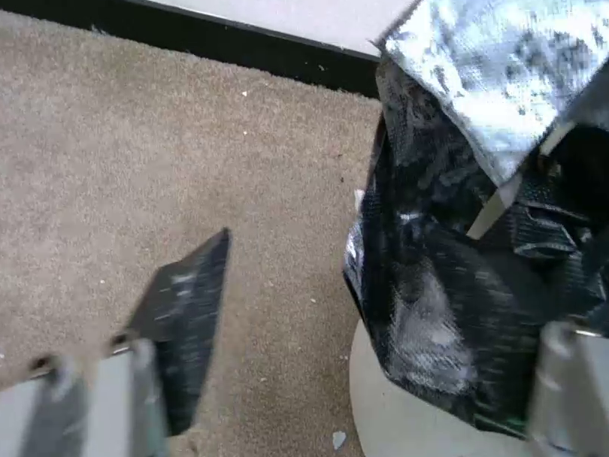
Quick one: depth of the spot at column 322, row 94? 22.6 inches
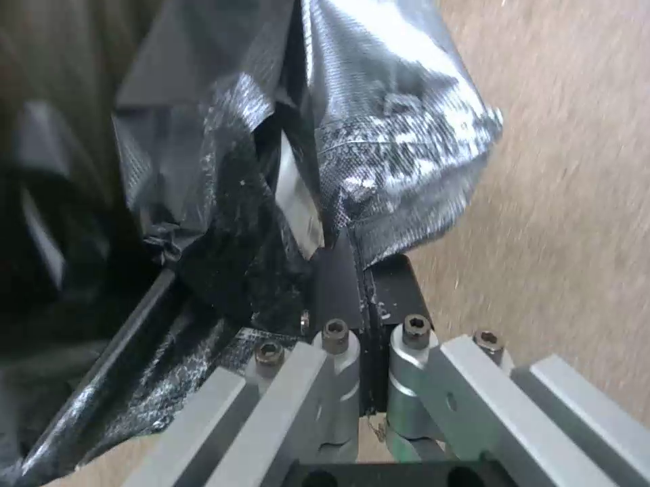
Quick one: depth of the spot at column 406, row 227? 4.8 inches
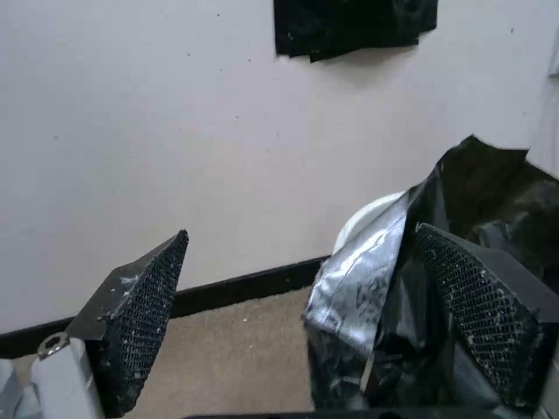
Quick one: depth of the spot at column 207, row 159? 22.2 inches
